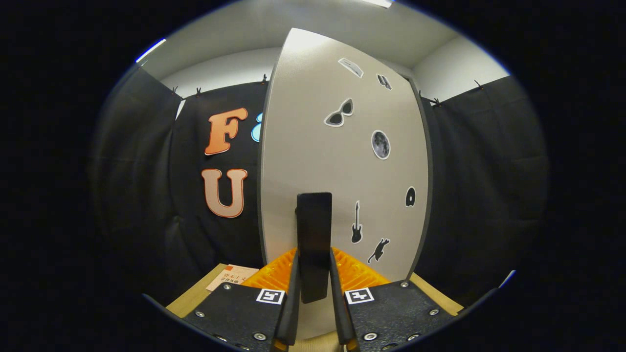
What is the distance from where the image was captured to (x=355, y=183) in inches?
7.38

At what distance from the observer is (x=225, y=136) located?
76.6cm

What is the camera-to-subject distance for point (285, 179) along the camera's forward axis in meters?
0.149

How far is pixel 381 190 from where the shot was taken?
0.686ft

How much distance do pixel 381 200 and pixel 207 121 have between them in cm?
107.5

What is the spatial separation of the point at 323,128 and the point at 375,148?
0.082 metres

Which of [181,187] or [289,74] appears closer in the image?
[289,74]

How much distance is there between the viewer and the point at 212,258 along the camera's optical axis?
728 mm

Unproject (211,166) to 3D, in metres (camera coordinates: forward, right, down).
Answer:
(0.757, -0.594, -0.103)

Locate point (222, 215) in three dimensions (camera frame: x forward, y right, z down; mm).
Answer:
(749, -515, 206)

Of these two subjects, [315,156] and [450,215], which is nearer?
[315,156]

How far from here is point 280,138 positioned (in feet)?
0.484

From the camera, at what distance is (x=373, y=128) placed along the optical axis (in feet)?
0.662

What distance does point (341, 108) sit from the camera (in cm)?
17.7

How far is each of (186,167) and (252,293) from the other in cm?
104.7

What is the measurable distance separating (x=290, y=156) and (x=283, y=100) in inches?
2.81

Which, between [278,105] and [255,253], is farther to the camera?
[255,253]
